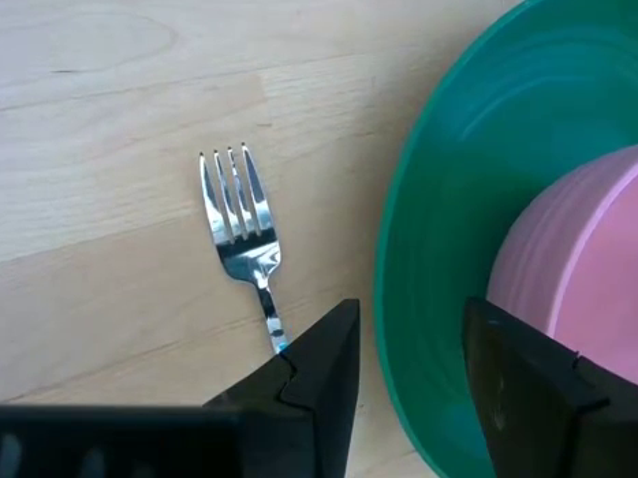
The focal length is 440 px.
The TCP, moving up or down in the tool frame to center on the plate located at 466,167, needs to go 1.8 centimeters up.
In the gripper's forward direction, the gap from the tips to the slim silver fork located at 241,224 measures 6.5 centimeters.
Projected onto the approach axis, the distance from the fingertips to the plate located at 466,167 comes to 10.3 centimeters.
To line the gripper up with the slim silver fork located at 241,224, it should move 5.6 centimeters to the left and 0.3 centimeters up.
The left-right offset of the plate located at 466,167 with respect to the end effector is 3.8 centimeters to the right.
